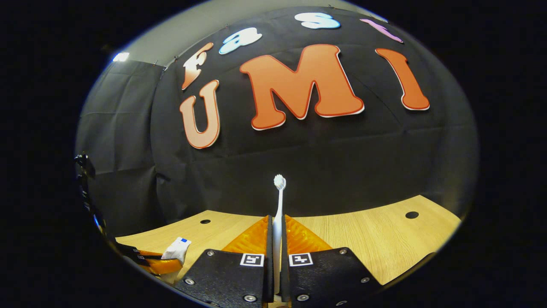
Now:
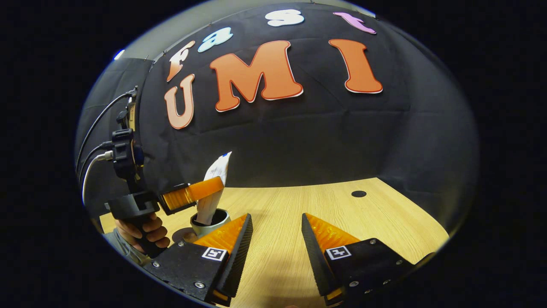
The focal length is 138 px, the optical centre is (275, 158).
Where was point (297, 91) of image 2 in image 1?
[358, 107]
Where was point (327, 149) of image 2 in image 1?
[386, 174]
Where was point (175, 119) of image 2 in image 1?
[195, 137]
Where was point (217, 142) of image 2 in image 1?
[252, 168]
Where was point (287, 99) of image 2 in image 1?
[347, 116]
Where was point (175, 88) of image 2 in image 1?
[193, 97]
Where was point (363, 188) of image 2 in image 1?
[413, 209]
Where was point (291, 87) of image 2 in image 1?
[351, 102]
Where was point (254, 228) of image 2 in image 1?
hidden
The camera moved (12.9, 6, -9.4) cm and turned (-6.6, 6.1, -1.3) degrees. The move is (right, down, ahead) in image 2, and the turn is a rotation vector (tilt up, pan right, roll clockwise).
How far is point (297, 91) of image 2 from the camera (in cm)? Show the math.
In image 1: (358, 107)
Lens distortion: too large to triangulate
Depth ≈ 41.1 cm
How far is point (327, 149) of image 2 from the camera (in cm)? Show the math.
In image 1: (386, 174)
Lens distortion: too large to triangulate
Depth ≈ 46.3 cm
